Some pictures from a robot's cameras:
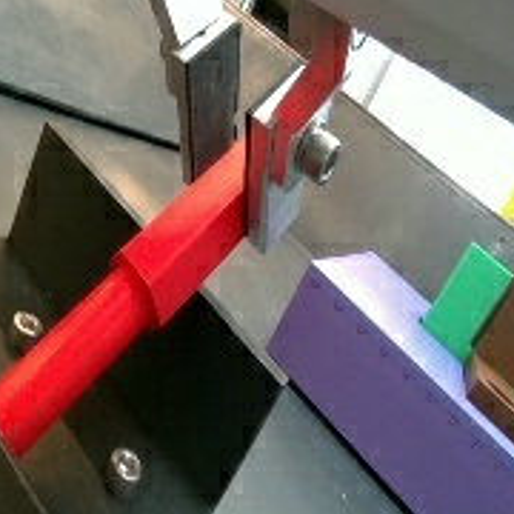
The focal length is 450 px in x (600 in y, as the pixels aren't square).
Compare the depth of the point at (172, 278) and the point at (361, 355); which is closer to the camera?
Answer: point at (172, 278)
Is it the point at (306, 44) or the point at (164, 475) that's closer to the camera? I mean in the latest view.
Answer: point at (306, 44)
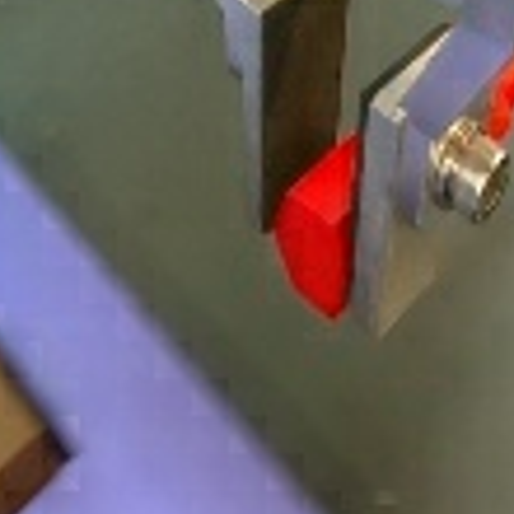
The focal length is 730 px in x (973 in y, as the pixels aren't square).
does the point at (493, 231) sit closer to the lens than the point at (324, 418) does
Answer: No
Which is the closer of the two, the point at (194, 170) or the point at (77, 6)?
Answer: point at (194, 170)
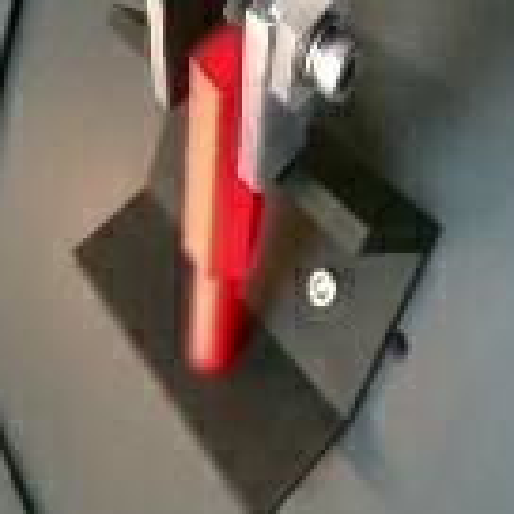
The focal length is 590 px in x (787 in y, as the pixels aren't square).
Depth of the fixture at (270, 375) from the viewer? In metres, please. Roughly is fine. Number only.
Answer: 0.21
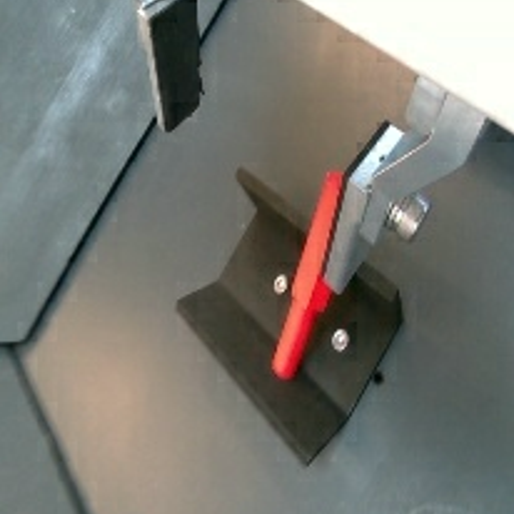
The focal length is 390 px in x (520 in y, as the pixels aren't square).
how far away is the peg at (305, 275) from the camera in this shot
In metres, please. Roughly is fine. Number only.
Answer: 0.21
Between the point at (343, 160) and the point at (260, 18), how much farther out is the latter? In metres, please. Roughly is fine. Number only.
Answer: 0.07
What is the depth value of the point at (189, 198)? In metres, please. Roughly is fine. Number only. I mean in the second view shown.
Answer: 0.24
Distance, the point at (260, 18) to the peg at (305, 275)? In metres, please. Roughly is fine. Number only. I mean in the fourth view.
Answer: 0.23
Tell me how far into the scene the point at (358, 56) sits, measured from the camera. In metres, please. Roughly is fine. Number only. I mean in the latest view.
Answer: 0.31
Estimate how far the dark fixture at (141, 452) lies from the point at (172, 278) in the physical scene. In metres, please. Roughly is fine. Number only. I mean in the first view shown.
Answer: 0.05
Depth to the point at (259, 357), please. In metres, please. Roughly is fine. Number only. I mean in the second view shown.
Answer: 0.21
